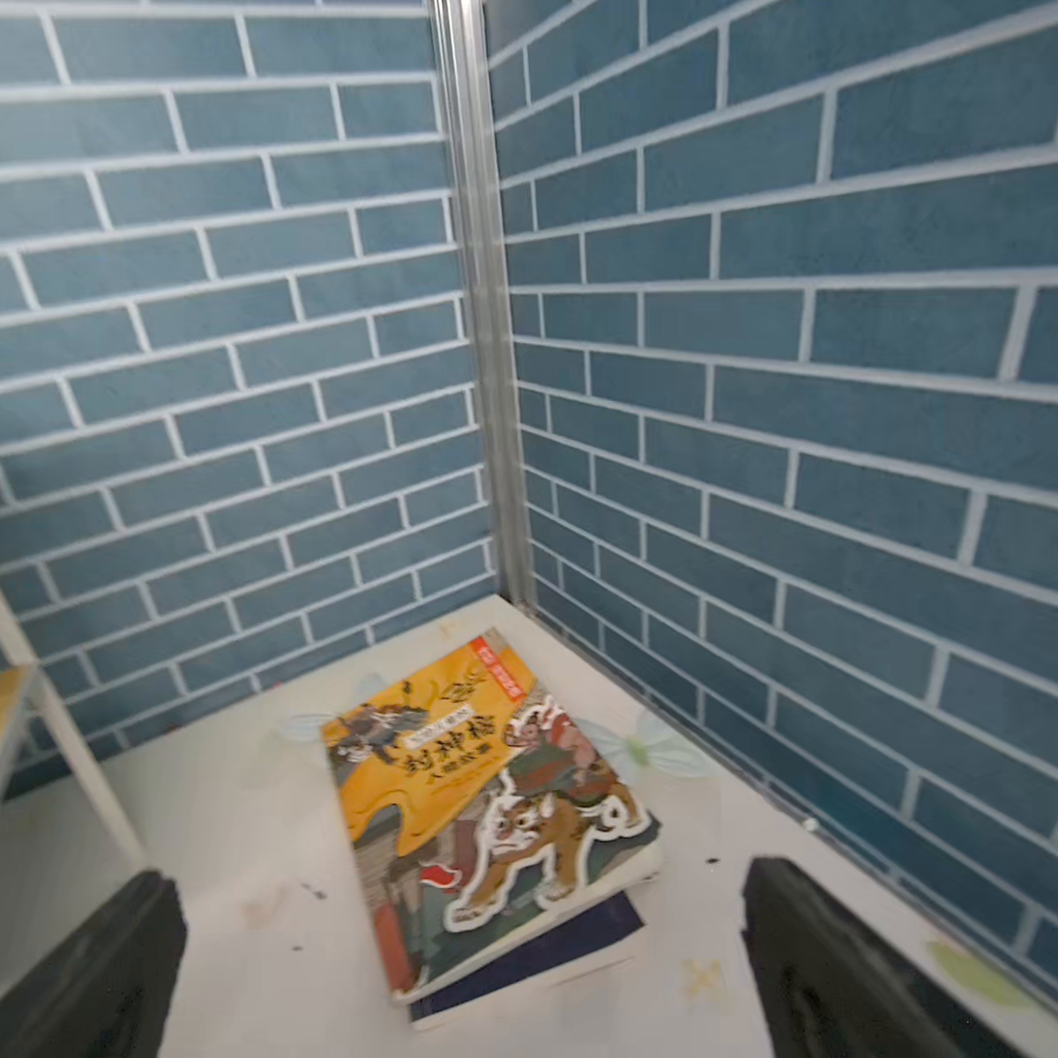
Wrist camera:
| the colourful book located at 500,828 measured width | 18cm |
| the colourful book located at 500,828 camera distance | 40cm |
